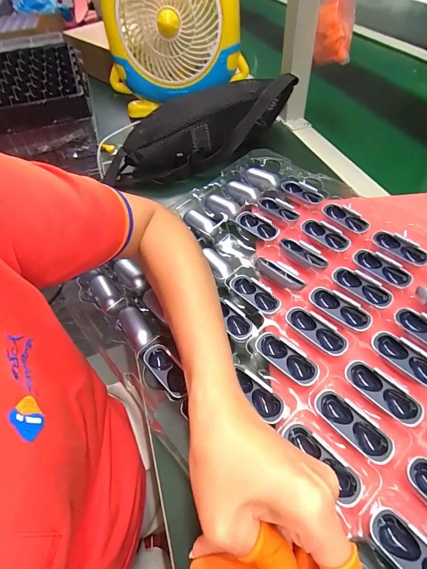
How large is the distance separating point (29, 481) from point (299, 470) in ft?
0.53

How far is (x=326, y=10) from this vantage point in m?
0.49

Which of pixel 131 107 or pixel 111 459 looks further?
pixel 131 107

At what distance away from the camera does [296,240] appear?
36.3 centimetres

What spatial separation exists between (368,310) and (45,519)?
0.29 metres

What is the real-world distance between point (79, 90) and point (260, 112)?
1.166ft

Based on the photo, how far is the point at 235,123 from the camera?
1.615 ft

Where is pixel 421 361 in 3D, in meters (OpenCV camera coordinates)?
(0.175, 0.064, 0.265)

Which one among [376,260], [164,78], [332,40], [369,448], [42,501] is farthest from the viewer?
[164,78]

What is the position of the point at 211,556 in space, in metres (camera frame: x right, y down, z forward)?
(-0.001, 0.151, 0.175)

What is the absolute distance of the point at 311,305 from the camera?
306 millimetres

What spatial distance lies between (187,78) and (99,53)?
14.97 inches

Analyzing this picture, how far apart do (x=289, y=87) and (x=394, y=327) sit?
0.40 m

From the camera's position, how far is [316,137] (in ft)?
1.88

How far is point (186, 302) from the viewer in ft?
0.80

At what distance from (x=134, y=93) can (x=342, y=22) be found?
39.5cm

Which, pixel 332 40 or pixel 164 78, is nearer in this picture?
pixel 332 40

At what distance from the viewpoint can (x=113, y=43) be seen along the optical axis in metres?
0.57

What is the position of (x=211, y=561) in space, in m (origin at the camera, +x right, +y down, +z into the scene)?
(-0.001, 0.152, 0.174)

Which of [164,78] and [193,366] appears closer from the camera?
[193,366]

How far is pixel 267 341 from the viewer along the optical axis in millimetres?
293

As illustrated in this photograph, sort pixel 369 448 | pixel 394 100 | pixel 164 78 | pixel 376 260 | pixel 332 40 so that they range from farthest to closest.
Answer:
pixel 394 100
pixel 164 78
pixel 332 40
pixel 376 260
pixel 369 448

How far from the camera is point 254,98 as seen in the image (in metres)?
0.51
